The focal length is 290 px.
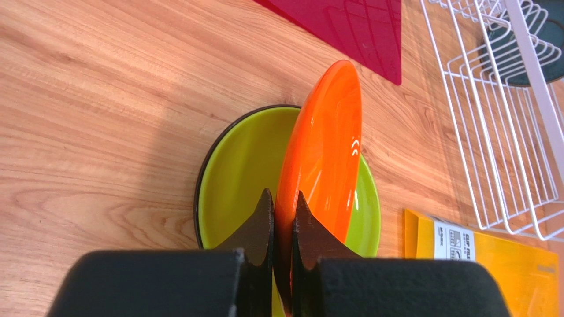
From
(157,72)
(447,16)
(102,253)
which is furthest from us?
(447,16)

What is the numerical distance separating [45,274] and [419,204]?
0.32 meters

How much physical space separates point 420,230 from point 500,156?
0.893 feet

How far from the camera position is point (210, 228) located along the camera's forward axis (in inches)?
6.69

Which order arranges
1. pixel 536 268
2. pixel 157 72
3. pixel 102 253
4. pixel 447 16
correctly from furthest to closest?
pixel 447 16
pixel 536 268
pixel 157 72
pixel 102 253

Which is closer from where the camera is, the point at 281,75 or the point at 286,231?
the point at 286,231

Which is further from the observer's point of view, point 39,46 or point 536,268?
point 536,268

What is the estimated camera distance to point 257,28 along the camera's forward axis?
25.1 cm

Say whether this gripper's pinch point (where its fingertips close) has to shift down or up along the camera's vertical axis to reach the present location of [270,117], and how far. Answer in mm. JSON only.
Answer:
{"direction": "up", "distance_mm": 51}

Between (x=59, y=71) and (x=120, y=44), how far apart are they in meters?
0.04

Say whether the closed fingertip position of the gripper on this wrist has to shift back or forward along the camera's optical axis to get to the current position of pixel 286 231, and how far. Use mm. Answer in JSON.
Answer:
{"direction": "back", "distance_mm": 58}

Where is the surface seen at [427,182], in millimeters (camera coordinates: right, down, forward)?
(164, 25, 329)

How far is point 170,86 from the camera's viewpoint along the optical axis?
0.20 metres

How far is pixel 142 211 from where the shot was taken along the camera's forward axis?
17.5cm

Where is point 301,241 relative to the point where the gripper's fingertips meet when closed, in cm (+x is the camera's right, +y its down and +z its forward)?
(0.5, 0.4, -6.7)

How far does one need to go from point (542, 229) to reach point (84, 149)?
0.61 m

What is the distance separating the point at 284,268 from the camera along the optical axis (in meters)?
0.10

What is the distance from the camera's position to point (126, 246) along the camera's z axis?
6.56 inches

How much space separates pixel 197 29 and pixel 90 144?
0.381ft

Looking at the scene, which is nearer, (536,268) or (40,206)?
(40,206)

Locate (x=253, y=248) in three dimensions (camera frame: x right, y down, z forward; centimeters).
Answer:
(-0.9, 2.3, 7.7)

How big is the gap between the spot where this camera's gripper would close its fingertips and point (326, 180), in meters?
0.06

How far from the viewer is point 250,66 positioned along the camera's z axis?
0.783 feet

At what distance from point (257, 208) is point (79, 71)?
15.0cm

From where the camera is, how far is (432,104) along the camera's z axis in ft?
1.22

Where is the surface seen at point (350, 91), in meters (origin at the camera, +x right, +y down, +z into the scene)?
(0.045, -0.048, 0.199)

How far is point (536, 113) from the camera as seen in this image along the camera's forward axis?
55.9 cm
